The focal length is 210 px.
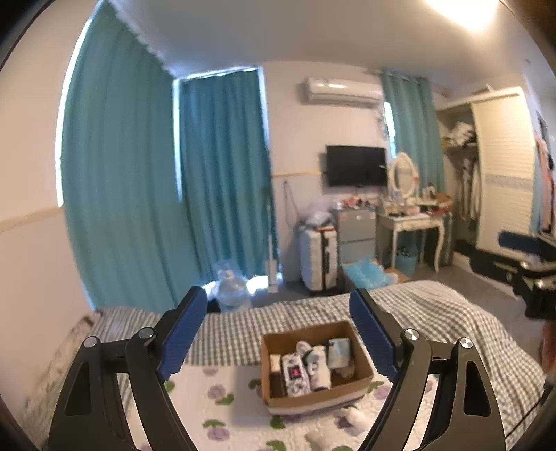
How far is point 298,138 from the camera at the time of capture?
6.691 feet

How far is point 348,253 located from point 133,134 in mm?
2008

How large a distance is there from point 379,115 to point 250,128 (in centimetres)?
150.2

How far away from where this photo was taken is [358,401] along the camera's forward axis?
13.52 inches

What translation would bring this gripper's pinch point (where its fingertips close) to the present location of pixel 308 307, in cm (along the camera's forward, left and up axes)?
(56.0, -11.2, -21.8)

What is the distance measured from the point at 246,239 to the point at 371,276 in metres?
1.31

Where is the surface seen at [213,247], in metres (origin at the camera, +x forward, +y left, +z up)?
(2.253, 0.671, -0.157)

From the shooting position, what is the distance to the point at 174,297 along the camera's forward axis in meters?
1.58

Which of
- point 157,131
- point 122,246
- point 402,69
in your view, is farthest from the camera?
point 402,69

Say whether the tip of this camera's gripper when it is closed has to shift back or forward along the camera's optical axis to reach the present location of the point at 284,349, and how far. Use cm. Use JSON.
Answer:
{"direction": "forward", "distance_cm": 35.6}

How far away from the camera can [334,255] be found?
1.87 metres

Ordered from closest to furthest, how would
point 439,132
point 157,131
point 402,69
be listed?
point 157,131
point 402,69
point 439,132

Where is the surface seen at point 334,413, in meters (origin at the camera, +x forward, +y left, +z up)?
(0.329, -0.127, -0.389)

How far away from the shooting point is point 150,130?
4.384 ft

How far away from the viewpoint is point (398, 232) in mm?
2126

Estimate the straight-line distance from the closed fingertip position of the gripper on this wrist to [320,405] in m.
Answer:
0.37

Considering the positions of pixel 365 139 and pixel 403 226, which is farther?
pixel 365 139

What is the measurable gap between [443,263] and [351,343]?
241.8 centimetres

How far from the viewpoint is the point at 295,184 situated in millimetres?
2138

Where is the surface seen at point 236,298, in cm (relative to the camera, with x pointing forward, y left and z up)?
(161.5, 30.5, -51.5)

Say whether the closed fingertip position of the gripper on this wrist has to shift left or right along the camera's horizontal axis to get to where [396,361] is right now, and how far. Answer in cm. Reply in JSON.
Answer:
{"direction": "right", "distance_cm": 4.5}

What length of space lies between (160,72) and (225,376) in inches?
89.24

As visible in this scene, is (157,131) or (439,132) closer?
(157,131)

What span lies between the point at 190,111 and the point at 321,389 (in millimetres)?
2457

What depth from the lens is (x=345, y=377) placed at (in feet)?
1.34

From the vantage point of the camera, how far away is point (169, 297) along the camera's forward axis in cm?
147.8

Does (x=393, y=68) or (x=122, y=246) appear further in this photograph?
(x=393, y=68)
